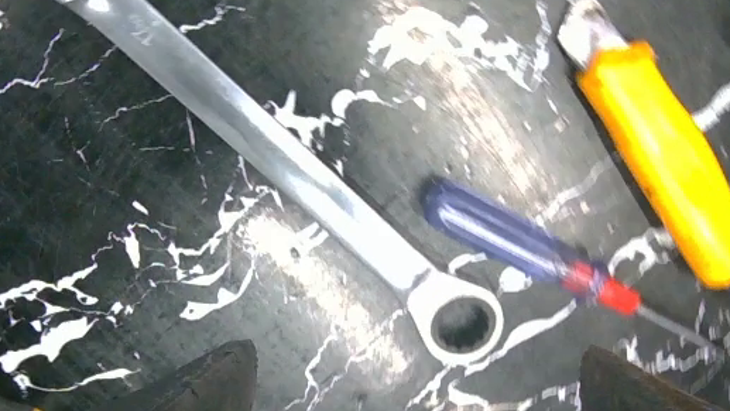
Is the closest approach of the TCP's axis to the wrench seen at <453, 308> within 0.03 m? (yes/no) No
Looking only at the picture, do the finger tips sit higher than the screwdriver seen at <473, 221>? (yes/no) No.
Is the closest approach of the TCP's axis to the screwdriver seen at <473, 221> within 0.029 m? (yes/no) No
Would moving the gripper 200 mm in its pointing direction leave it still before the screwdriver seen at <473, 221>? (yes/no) No
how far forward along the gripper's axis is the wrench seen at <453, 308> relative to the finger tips The wrench seen at <453, 308> is 77 mm ahead.
